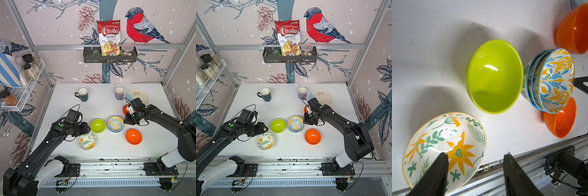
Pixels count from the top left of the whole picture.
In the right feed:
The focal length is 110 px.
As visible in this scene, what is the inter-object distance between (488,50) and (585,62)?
1.546ft

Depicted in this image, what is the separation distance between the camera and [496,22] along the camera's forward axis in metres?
0.222

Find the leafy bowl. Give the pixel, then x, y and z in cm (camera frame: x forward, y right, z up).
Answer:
(441, 135), at (18.9, -8.8, -6.3)

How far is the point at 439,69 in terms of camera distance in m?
0.177

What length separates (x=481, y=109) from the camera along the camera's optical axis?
16.9 cm

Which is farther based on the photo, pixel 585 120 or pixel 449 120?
pixel 585 120

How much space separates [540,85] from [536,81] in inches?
3.40

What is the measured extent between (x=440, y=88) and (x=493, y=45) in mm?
111

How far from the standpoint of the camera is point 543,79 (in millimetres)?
279

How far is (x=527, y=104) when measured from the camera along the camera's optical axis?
12.60 inches

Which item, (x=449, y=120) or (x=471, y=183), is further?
(x=471, y=183)

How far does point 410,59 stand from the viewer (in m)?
0.151

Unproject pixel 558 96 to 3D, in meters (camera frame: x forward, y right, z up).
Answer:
(0.267, 0.152, 0.003)

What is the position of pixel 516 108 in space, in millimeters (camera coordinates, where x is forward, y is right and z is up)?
(297, 67, -24)

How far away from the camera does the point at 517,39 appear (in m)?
0.260

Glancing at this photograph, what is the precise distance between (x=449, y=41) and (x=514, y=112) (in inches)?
8.59

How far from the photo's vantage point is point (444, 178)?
0.274 ft

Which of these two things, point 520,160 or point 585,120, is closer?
point 520,160
